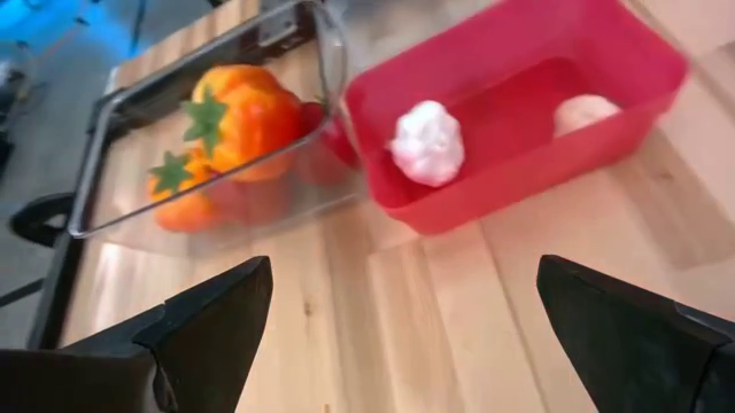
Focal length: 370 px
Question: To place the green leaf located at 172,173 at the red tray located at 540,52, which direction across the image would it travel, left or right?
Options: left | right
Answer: right

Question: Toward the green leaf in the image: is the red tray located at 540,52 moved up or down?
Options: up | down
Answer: down

